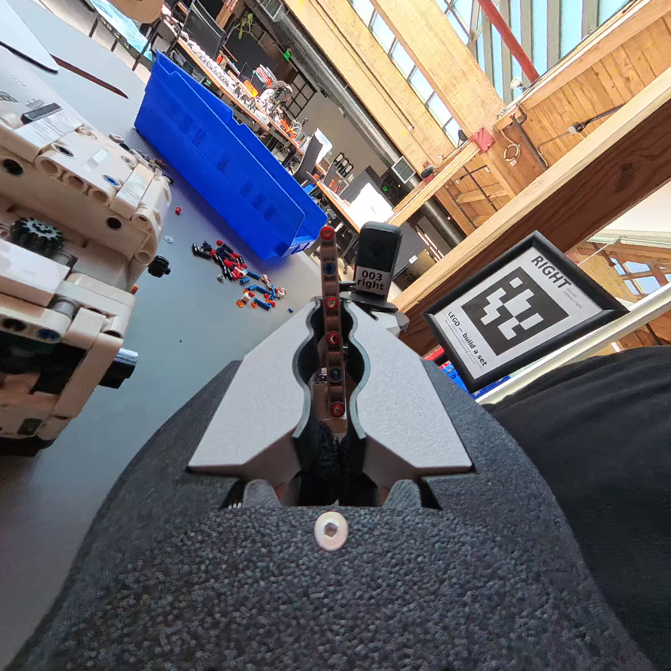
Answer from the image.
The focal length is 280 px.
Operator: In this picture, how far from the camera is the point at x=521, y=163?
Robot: 171.7 inches
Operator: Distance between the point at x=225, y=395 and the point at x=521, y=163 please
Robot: 229.4 inches
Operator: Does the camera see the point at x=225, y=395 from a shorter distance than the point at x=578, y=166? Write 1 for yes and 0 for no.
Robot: 1
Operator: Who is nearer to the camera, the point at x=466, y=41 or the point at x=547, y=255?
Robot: the point at x=547, y=255
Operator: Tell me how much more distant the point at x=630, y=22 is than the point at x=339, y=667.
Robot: 81.9 inches
